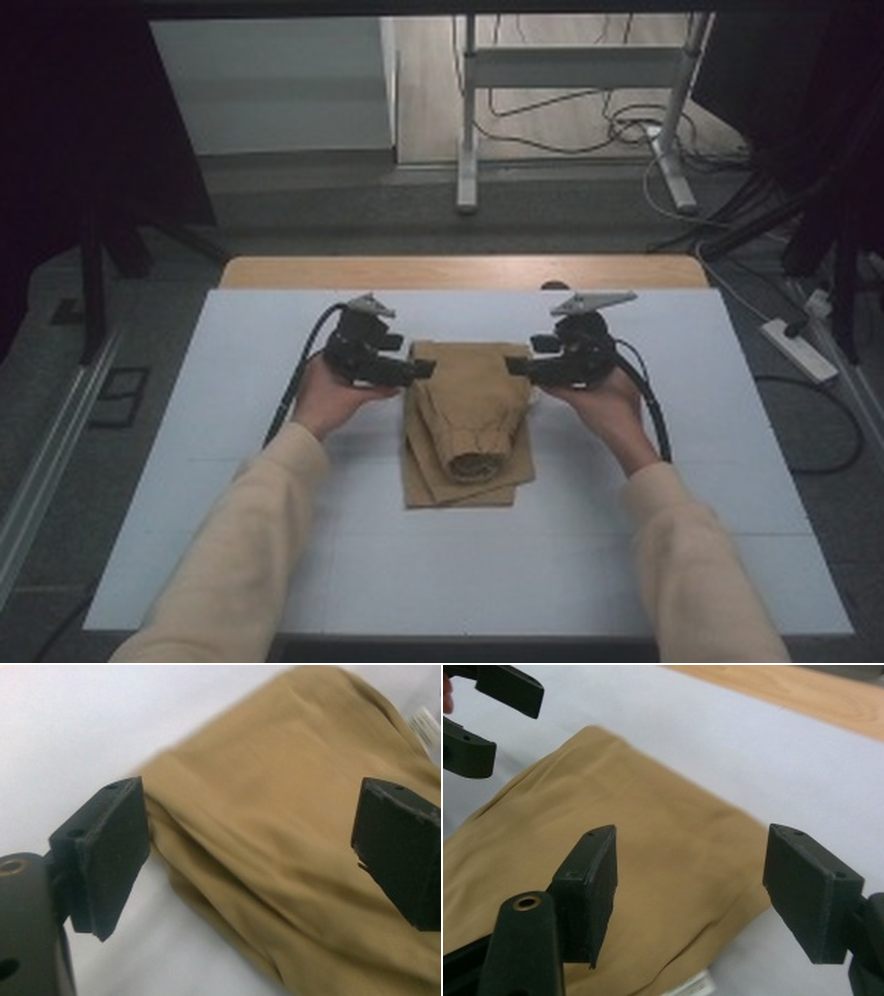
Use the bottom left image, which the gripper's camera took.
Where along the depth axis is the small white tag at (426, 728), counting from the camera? Its depth is about 20.8 cm.
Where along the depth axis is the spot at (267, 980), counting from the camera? Its depth is about 14.1 cm.
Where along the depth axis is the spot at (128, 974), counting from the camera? Its depth is about 13.4 cm.
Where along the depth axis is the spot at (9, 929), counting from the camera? Its depth is about 5.5 cm.
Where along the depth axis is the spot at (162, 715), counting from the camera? Its depth is about 19.7 cm.
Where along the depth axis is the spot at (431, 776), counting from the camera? Its depth is about 19.2 cm.
